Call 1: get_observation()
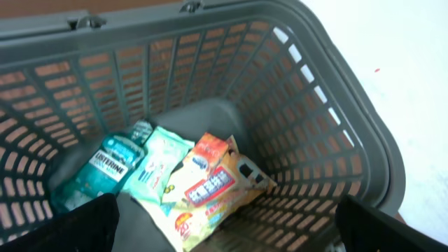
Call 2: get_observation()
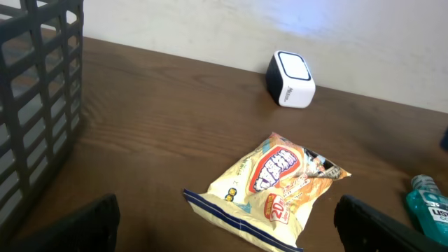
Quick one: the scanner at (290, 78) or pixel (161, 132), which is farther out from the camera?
the scanner at (290, 78)

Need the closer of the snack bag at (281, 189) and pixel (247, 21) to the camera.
the snack bag at (281, 189)

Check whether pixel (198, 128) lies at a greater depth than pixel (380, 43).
no

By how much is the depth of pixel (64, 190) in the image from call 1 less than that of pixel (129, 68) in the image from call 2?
14 centimetres

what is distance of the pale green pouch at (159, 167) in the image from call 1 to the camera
around 38 centimetres

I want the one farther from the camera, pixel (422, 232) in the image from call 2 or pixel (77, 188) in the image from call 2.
pixel (422, 232) in the image from call 2

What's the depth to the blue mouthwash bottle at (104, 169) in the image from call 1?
around 35 centimetres

